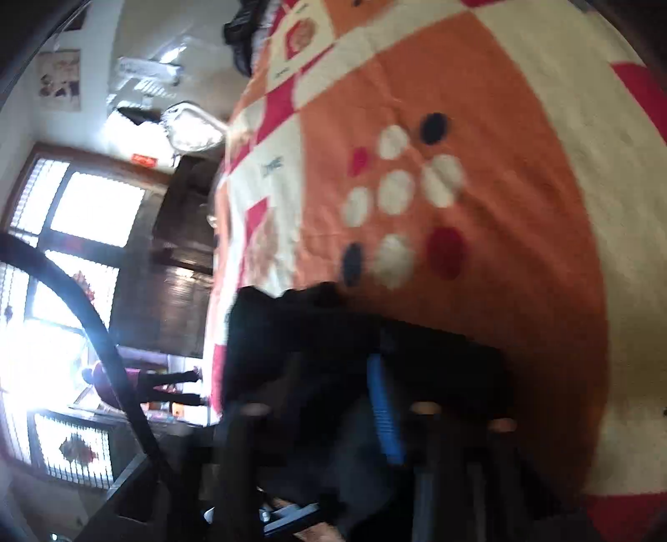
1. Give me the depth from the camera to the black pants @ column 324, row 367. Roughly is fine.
The camera is separated from the black pants @ column 324, row 367 by 0.14 m.
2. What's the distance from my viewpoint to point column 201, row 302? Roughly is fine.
Point column 201, row 302 sits 2.36 m from the camera.
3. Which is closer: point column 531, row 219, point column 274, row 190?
Comparing how far point column 531, row 219 and point column 274, row 190 are from the camera, the nearer is point column 531, row 219.
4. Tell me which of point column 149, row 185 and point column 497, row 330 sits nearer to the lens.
Of point column 149, row 185 and point column 497, row 330, the one in front from the camera's view is point column 497, row 330.
